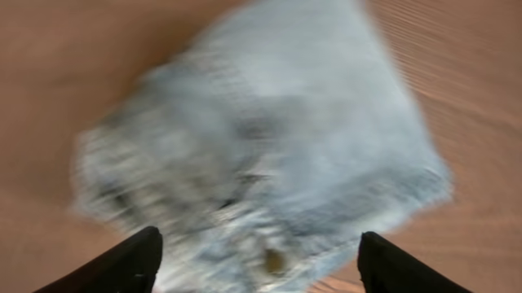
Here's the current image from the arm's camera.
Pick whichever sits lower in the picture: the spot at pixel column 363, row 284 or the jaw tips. the spot at pixel column 363, row 284
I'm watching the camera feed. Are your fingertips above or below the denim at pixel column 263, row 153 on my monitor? below
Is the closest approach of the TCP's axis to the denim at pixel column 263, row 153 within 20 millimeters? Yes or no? no
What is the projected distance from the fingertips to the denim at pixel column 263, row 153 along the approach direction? 6.1 inches
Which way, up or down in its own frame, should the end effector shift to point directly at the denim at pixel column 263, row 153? down
